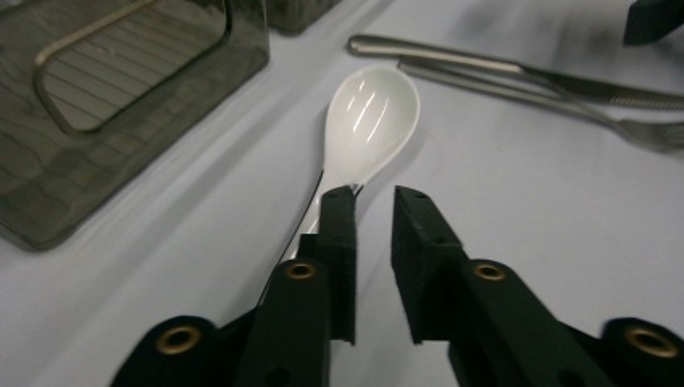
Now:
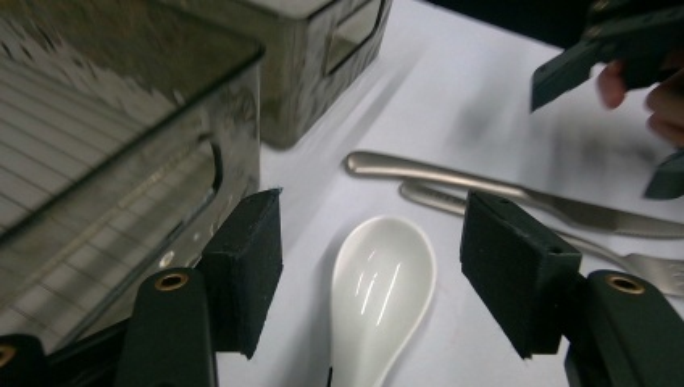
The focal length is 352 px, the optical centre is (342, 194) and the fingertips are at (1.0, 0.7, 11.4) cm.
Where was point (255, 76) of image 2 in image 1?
out of view
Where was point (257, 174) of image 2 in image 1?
[267, 51]
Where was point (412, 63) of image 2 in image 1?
out of view
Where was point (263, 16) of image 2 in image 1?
out of view
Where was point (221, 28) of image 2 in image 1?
out of view
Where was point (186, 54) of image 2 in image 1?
out of view
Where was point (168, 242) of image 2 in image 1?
[181, 72]
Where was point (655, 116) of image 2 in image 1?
out of view
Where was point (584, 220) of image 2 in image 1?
[582, 92]
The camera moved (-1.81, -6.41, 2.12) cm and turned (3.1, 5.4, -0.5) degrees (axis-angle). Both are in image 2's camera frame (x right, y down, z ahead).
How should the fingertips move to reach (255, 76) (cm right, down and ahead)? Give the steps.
Match in image 1: out of view, so can't triangulate
Depth ≈ 12.8 cm
Right of the camera = (x - centre x) * depth / focal length = (255 - 342) * 12.8 / 352 = -3.2 cm
Down from the camera = (y - centre y) * depth / focal length = (76 - 194) * 12.8 / 352 = -4.3 cm
Offset = (right, down, depth) - fingertips = (-3.2, -4.3, 12.8) - (1.0, 0.7, 11.4) = (-4.2, -5.0, 1.4) cm
Is that point where the fingertips would close? no
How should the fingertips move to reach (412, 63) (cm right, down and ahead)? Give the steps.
Match in image 1: out of view, so can't triangulate
Depth ≈ 29.1 cm
Right of the camera = (x - centre x) * depth / focal length = (412 - 342) * 29.1 / 352 = 5.8 cm
Down from the camera = (y - centre y) * depth / focal length = (63 - 194) * 29.1 / 352 = -10.8 cm
Offset = (right, down, depth) - fingertips = (5.8, -10.8, 29.1) - (1.0, 0.7, 11.4) = (4.8, -11.5, 17.7) cm
Is that point where the fingertips would close? no
